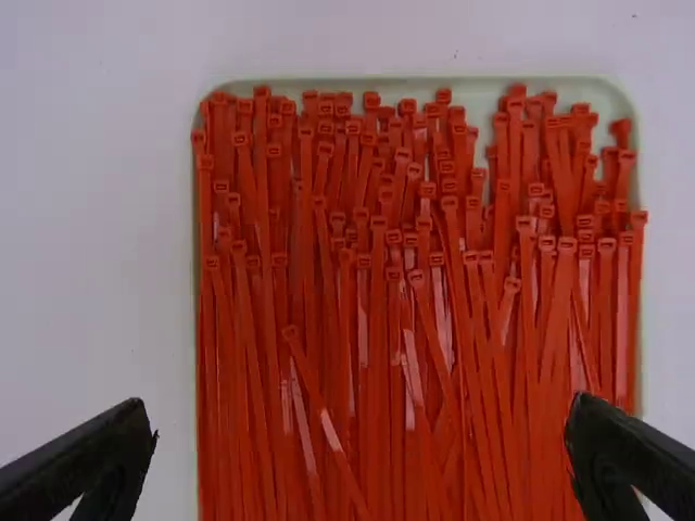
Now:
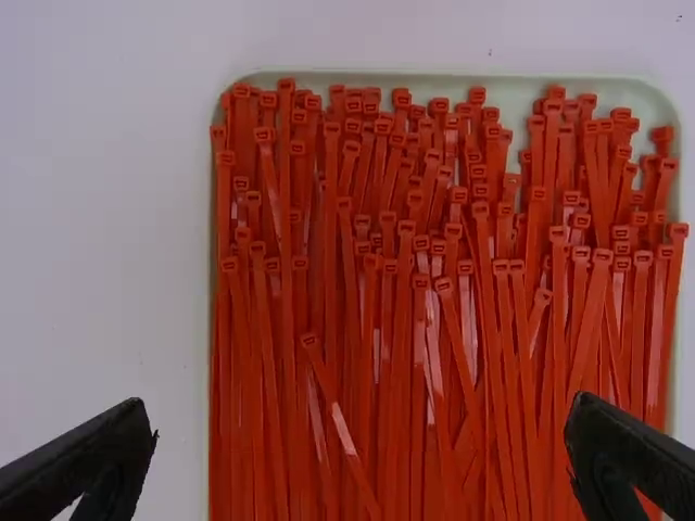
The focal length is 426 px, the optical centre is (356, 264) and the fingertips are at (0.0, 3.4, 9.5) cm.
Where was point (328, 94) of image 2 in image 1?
[302, 100]
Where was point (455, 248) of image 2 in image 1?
[426, 240]
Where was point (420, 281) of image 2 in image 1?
[394, 273]
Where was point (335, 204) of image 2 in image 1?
[311, 203]
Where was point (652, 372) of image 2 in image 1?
[619, 359]
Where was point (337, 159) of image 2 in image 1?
[311, 160]
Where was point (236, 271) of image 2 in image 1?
[218, 269]
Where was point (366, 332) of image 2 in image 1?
[344, 322]
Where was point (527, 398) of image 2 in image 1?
[501, 384]
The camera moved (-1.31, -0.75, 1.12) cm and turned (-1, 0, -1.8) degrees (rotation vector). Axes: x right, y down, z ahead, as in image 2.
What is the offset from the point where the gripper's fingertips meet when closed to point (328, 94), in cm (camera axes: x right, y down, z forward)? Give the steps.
In image 1: (302, 100)
Lens distortion: small
Without the rotation = (302, 100) rotated by (1, 0, 1.8) degrees = (307, 90)
Parallax in x = 307 - 328 = -21 px
Pixels from centre = 307 - 356 = -49 px
Depth = (focal length * move right - pixels from centre * move ahead) / parallax = (426 * (-1.31) - (-49) * 1.12) / (-21) = (-558.06 - (-54.88)) / (-21) = -503.18 / (-21) = 24.0 cm
Right of the camera = (x - centre x) * depth / focal length = (328 - 356) * 24.0 / 426 = -1.6 cm
Down from the camera = (y - centre y) * depth / focal length = (94 - 264) * 24.0 / 426 = -9.6 cm
From the fingertips = (right, down, depth) - fingertips = (-1.6, -9.6, 24.0) - (0.0, 3.4, 9.5) = (-1.6, -13.0, 14.5) cm
If I closed now, would that point be between the fingertips? no
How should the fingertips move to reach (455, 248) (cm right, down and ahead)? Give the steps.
In image 1: (426, 240)
Lens distortion: small
Without the rotation = (426, 240) rotated by (1, 0, 1.8) degrees = (427, 235)
Parallax in x = 427 - 455 = -28 px
Pixels from centre = 427 - 356 = 71 px
Depth = (focal length * move right - pixels from centre * move ahead) / parallax = (426 * (-1.31) - 71 * 1.12) / (-28) = (-558.06 - 79.52) / (-28) = -637.58 / (-28) = 22.8 cm
Right of the camera = (x - centre x) * depth / focal length = (455 - 356) * 22.8 / 426 = 5.3 cm
Down from the camera = (y - centre y) * depth / focal length = (248 - 264) * 22.8 / 426 = -0.9 cm
From the fingertips = (right, down, depth) - fingertips = (5.3, -0.9, 22.8) - (0.0, 3.4, 9.5) = (5.3, -4.3, 13.3) cm
If I closed now, would that point be between the fingertips? no
